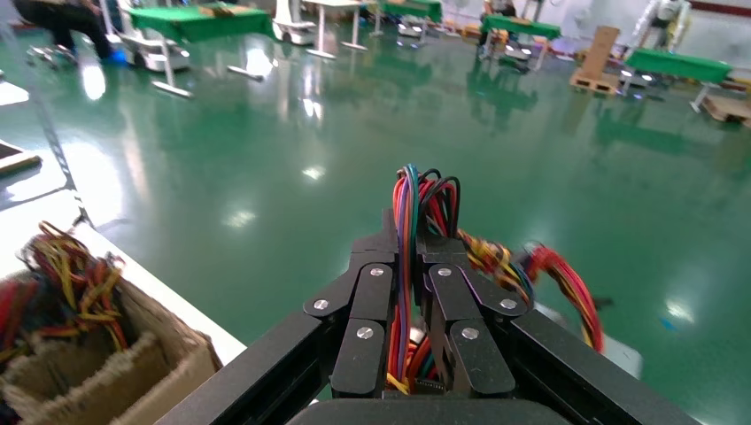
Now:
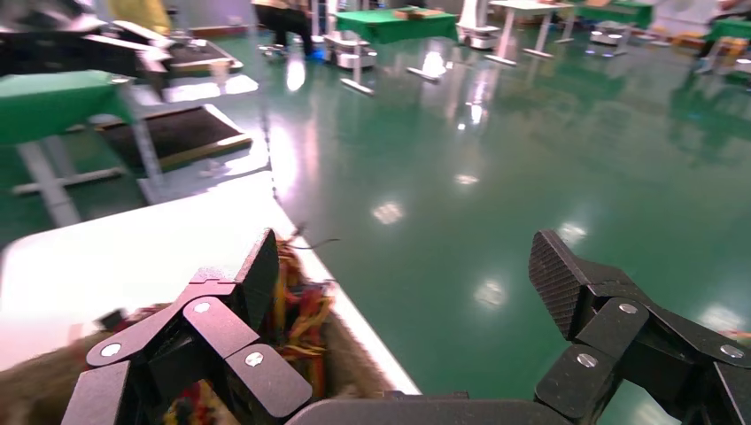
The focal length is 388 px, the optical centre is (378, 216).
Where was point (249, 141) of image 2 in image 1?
[37, 159]
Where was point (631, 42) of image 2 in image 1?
[431, 34]
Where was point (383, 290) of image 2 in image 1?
[234, 289]
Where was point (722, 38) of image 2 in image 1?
[491, 29]
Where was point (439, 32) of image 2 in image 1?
[253, 28]
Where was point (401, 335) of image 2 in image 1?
[258, 325]
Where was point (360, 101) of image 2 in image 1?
[179, 105]
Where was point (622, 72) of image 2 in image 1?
[428, 60]
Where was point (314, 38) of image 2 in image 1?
[110, 38]
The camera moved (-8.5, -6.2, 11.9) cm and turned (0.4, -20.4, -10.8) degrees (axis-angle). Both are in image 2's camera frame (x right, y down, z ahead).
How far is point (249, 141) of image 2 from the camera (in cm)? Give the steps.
Match in image 1: (37, 159)
Lens distortion: small
With the camera's turn undone = (37, 159) rotated by (-0.4, 20.4, 10.8) degrees = (242, 133)
Shift in y = 133 - 141 = -8 px, too small to triangulate
Depth by eye ≈ 181.6 cm
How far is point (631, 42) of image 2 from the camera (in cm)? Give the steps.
Match in image 1: (431, 34)
Lens distortion: small
With the camera's turn undone = (431, 34) rotated by (-0.4, 20.4, 10.8) degrees = (625, 41)
Shift in x = 625 - 631 = -6 px, too small to triangulate
Depth by eye ≈ 719.3 cm
